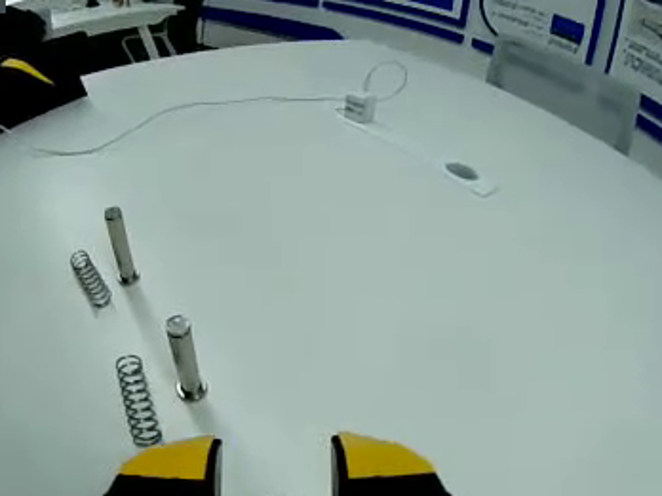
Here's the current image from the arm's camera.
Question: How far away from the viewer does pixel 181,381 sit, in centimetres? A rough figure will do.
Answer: Roughly 19 cm from the viewpoint.

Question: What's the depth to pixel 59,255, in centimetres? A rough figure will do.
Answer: The camera is 26 cm from pixel 59,255.

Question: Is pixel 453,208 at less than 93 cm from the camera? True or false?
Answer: true

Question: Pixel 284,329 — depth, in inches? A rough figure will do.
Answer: Close to 10 in.

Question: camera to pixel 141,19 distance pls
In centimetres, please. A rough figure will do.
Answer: Its depth is about 172 cm.

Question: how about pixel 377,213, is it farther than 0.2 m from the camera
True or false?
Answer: true

